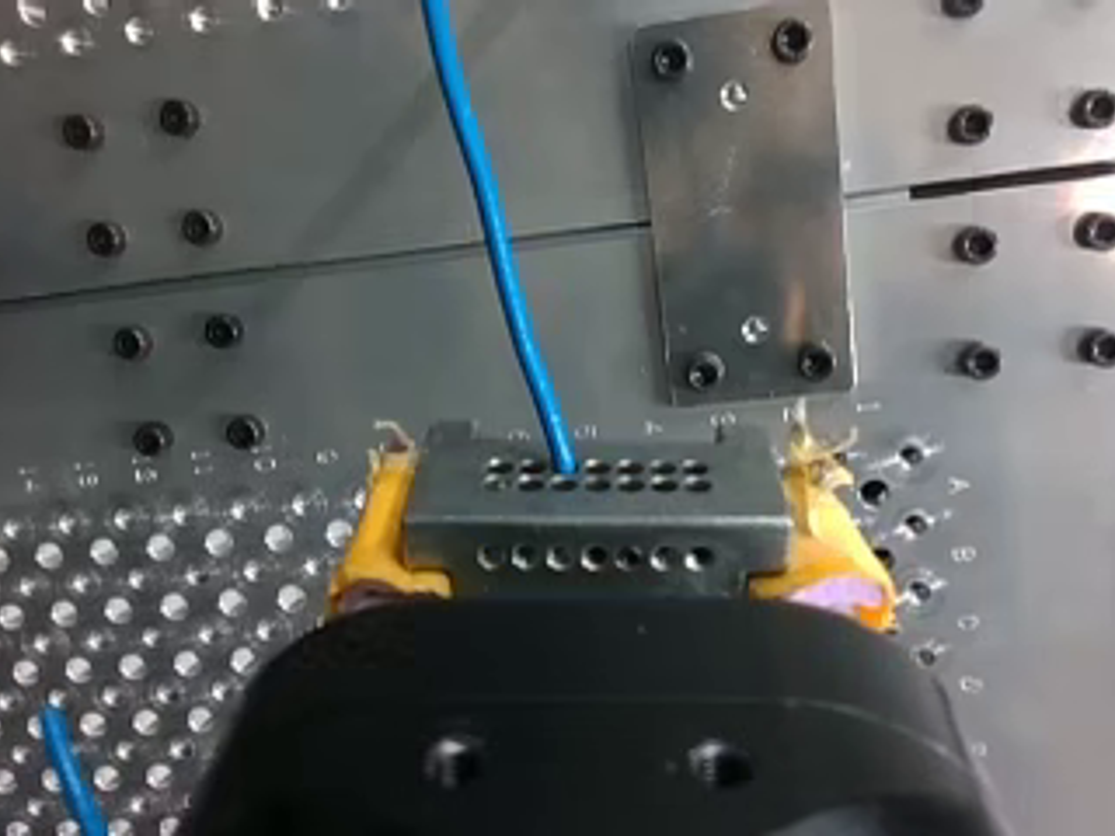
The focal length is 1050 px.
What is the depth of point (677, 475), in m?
0.12
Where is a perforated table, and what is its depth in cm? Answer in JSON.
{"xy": [33, 524], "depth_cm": 34.2}
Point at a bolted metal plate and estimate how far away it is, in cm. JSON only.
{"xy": [740, 210], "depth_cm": 29.6}
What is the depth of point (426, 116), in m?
0.29
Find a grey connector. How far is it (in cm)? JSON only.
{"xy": [587, 499], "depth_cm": 11.8}
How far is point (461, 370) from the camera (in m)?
0.31
